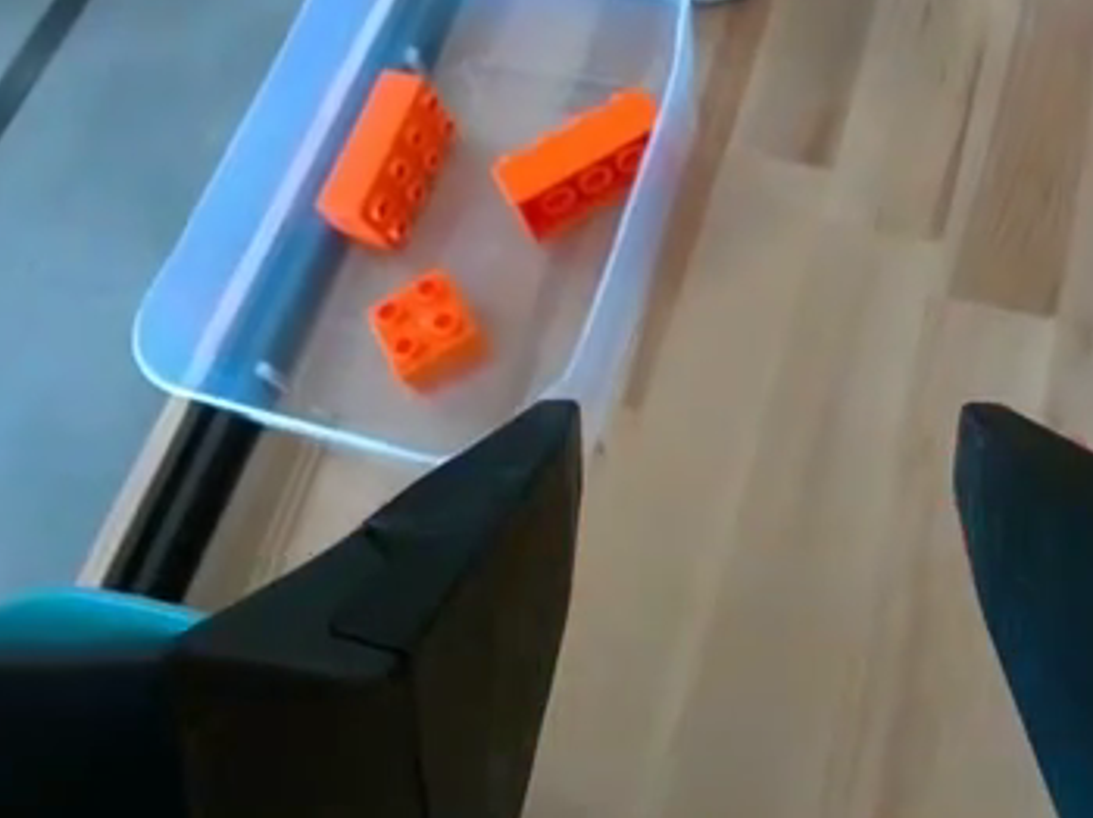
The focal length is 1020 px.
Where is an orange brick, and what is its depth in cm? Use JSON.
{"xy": [398, 142], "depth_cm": 39.0}
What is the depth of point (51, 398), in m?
1.43
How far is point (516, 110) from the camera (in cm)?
42.6
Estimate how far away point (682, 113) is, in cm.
37.5
